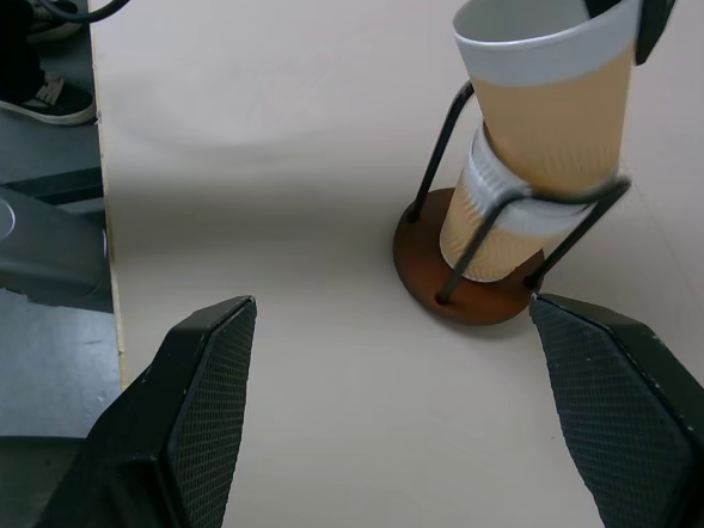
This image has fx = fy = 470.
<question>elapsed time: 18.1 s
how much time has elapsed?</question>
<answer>18.1 seconds have elapsed.</answer>
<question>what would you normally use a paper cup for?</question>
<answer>holding drinks</answer>
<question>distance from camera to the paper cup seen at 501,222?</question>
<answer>The depth is 9.4 in.</answer>
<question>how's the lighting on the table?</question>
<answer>it's fairly soft and a bit dim, with faint shadows across the tabletop.</answer>
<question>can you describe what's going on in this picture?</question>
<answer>a gripper with two dark, textured fingers is open over a pale tabletop. near the top right, tan and white cups sit one above the other in a stand with a round brown base and black metal rods. past the table's left edge you can see the floor and part of someone's dark shoes.</answer>
